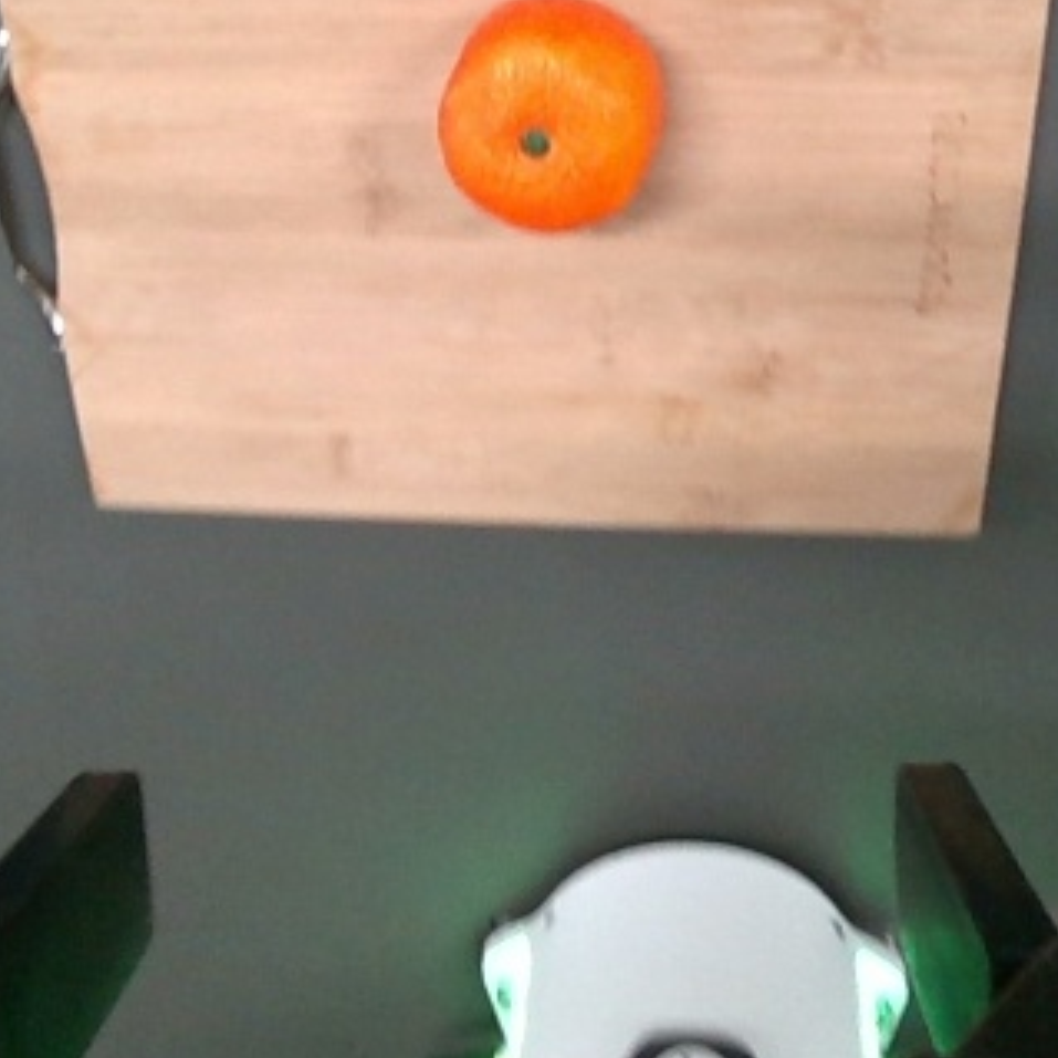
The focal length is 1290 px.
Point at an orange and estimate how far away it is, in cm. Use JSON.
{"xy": [548, 121], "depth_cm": 35.9}
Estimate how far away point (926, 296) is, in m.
0.432
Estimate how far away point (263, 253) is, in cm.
44.2
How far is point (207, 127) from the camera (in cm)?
42.5
